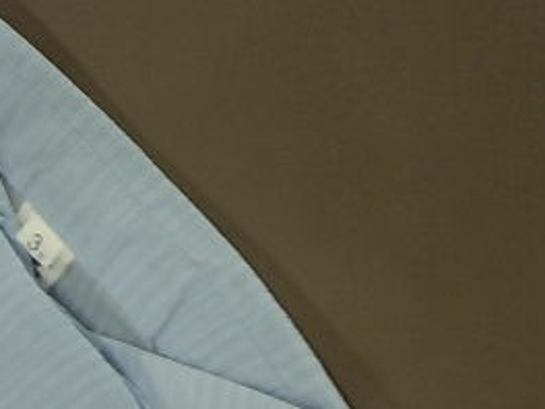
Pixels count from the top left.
nearer the camera, pixel column 65, row 356 or pixel column 537, row 224: pixel column 537, row 224
depth reading for pixel column 492, row 120: 264 mm
farthest of pixel column 304, row 395 and pixel column 519, row 11: pixel column 304, row 395
